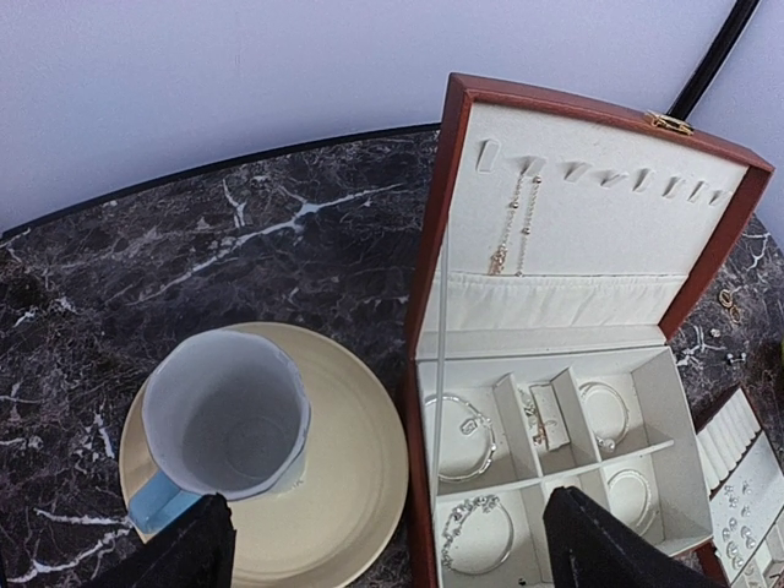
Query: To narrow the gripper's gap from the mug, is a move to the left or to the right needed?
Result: left
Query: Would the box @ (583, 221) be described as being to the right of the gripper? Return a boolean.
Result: true
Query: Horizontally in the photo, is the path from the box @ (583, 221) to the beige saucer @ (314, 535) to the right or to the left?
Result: left
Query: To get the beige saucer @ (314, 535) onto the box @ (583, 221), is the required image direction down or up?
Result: up
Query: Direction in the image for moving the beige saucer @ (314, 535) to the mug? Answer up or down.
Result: up
